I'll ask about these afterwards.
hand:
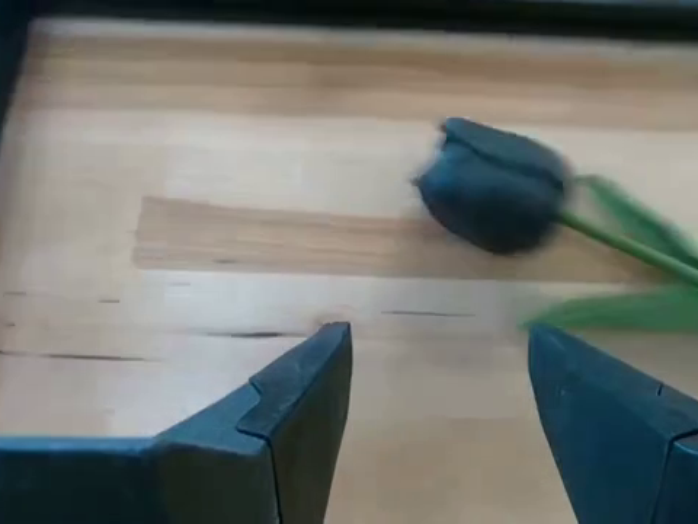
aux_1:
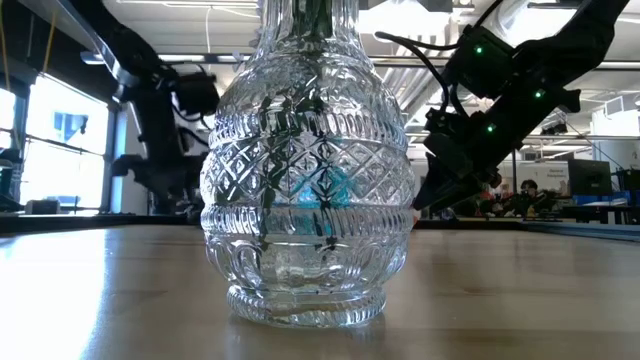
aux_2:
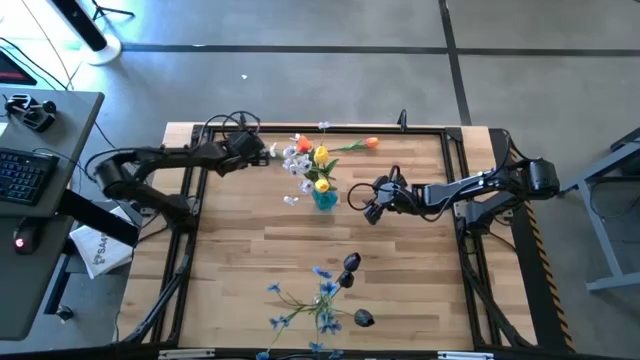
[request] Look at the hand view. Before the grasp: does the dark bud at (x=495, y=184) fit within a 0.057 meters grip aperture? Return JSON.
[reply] {"result": true}
